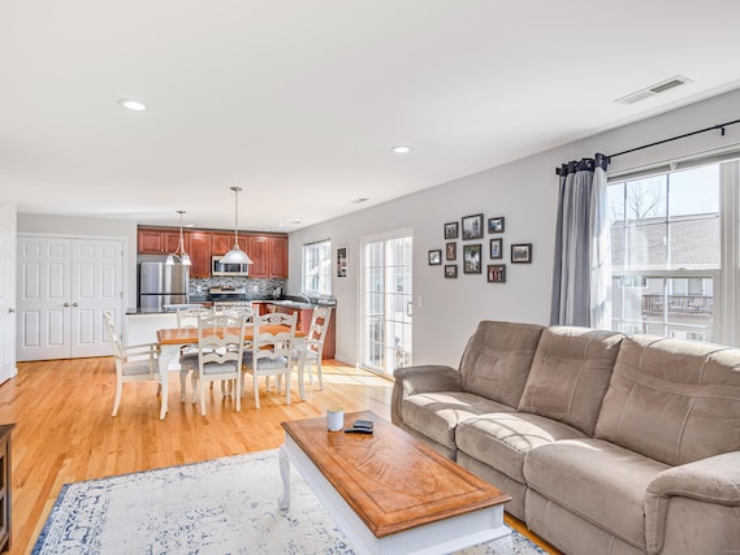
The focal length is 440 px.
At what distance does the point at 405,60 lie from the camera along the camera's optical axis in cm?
213

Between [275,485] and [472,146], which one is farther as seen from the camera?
[472,146]

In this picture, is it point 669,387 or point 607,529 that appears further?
point 669,387

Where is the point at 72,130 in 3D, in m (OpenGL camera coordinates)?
(-2.10, 1.03, -3.03)

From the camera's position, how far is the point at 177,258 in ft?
25.0

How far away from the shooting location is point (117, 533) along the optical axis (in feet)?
7.46

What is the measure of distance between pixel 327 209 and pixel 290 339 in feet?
7.99

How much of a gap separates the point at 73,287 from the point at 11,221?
60.4 inches

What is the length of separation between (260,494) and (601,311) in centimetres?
259

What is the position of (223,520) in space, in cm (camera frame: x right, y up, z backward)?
(-82, -136, -243)

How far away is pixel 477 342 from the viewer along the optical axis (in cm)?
359

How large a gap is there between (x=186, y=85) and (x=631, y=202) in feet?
9.84

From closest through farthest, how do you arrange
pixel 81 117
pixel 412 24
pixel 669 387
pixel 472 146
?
pixel 412 24
pixel 669 387
pixel 81 117
pixel 472 146

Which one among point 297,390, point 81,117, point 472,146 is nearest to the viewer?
point 81,117

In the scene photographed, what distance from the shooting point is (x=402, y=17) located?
5.84ft

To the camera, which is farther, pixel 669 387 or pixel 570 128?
pixel 570 128

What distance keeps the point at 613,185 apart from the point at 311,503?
2996 millimetres

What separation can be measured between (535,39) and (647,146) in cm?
147

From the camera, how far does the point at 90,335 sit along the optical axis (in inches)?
281

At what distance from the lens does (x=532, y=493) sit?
7.43 ft

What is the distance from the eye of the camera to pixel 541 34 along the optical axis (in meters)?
1.93

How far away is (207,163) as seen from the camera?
3.92 m

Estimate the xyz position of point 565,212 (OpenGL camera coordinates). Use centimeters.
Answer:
(146, 49, -335)
